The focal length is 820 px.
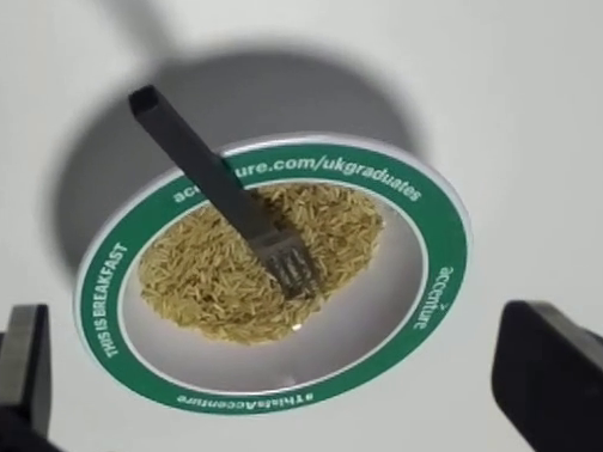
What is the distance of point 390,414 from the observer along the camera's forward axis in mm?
515

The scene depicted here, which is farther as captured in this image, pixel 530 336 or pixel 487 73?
pixel 487 73

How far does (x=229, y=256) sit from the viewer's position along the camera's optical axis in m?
0.372

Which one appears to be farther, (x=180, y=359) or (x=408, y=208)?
(x=180, y=359)

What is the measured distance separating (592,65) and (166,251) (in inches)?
7.46

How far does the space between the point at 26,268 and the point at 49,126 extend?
0.269 ft

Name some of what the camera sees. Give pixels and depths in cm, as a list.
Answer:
- dark-handled fork (195, 160): 26.2 cm
- green-rimmed bowl (448, 244): 35.2 cm

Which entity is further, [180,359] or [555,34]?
[180,359]

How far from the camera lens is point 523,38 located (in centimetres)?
35.3

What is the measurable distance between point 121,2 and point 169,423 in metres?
0.267

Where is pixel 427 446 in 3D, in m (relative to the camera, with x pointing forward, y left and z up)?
(0.547, -0.076, -0.140)

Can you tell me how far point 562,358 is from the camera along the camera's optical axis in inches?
5.94

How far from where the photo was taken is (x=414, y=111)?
0.363m

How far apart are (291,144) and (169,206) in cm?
5.0

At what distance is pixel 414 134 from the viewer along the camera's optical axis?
37.1cm

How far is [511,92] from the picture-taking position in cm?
36.9

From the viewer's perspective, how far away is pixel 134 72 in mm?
316

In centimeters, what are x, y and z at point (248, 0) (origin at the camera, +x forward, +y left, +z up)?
(30.9, 2.0, 8.4)
